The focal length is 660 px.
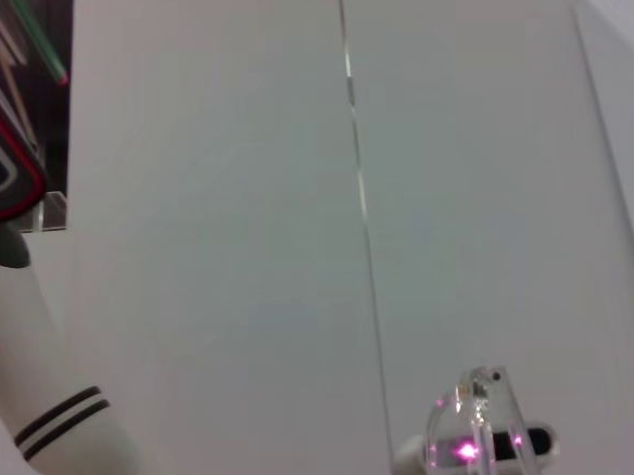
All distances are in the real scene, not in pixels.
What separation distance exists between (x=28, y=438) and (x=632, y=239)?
0.719 meters

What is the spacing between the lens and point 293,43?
94.5 cm

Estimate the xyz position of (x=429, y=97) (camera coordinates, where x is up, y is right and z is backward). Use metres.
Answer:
(0.194, 0.155, -0.911)

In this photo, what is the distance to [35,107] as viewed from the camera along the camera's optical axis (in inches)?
148.31

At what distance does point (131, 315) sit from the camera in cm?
79.0

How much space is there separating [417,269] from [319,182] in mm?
171

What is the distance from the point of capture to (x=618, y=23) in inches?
34.59

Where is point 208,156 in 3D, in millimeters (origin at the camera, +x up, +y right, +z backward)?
(107, -143, -874)

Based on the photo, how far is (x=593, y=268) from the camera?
2.682 ft

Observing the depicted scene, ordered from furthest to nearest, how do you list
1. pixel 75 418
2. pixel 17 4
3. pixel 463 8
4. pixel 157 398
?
pixel 17 4 > pixel 463 8 > pixel 157 398 > pixel 75 418

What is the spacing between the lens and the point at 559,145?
882 millimetres

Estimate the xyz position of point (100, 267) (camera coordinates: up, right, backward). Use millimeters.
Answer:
(-37, -265, -813)

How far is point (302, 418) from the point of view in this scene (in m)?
0.758

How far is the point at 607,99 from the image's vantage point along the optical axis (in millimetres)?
899

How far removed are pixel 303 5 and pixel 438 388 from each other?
0.579 metres

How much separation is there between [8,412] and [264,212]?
0.436m

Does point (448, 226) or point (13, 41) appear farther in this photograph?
point (13, 41)

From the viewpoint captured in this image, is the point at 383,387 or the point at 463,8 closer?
the point at 383,387

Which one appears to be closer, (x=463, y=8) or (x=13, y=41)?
(x=463, y=8)

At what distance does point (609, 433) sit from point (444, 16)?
1.987ft

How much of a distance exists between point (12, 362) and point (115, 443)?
0.300 feet

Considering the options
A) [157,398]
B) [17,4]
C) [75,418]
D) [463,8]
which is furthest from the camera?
[17,4]

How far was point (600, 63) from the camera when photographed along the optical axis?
0.915 meters
